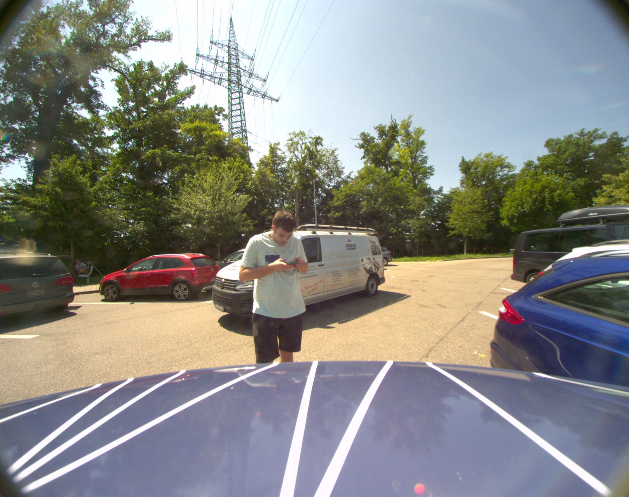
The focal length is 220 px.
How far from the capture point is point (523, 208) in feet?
83.3

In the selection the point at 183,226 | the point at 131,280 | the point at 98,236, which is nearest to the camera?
the point at 131,280

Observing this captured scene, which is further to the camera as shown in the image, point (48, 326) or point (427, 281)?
point (427, 281)

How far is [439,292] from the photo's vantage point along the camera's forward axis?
7733 millimetres

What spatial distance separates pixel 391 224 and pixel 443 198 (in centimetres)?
1900

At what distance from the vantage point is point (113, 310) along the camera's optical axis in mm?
6542

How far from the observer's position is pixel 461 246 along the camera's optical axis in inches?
1379

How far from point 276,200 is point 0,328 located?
25.0 meters

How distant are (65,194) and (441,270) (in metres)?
22.4

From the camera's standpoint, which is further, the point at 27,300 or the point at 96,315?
the point at 96,315

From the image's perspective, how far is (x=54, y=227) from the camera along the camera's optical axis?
11.1 metres

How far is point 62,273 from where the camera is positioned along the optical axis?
578cm

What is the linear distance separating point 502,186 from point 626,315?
4763cm

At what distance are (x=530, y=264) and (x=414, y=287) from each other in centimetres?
346

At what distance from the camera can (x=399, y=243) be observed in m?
31.6

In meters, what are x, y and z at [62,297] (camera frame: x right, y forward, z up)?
(-6.46, 5.62, -1.18)

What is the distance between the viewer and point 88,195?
40.8ft

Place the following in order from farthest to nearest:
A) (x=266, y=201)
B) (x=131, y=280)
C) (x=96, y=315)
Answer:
(x=266, y=201) > (x=131, y=280) > (x=96, y=315)

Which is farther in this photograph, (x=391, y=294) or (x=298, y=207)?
(x=298, y=207)

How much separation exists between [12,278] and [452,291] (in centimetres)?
1229

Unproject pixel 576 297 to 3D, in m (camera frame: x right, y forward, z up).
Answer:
(1.73, 1.46, -0.31)

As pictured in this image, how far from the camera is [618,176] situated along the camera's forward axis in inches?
550

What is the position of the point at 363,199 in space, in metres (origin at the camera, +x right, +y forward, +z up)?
(6.30, 28.98, 6.72)
